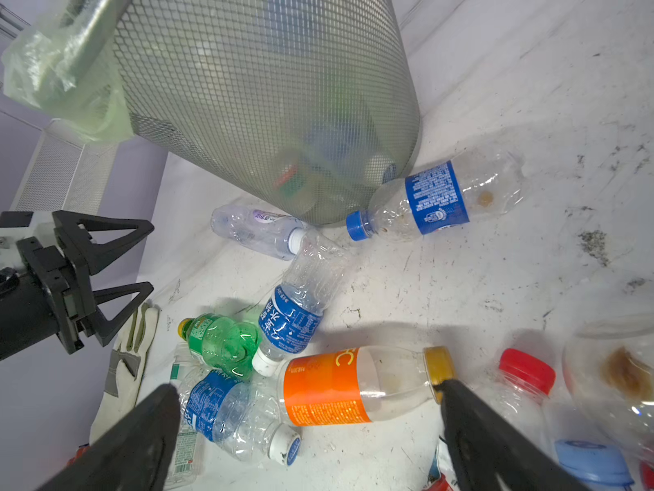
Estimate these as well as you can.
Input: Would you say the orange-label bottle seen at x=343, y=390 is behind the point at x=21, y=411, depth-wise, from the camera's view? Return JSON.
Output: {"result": false}
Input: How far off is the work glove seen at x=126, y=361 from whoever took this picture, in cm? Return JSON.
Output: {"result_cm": 52.2}
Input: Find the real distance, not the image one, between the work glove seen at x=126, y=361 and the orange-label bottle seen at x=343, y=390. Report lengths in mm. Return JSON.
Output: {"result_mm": 510}
